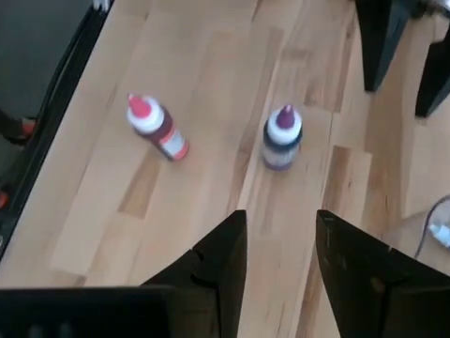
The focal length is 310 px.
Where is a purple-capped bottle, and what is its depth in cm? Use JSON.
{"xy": [282, 130], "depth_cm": 24.7}
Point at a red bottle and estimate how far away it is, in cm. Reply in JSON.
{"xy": [149, 117], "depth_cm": 25.2}
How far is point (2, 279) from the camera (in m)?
0.310
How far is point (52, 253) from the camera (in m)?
0.317
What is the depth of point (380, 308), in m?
0.062
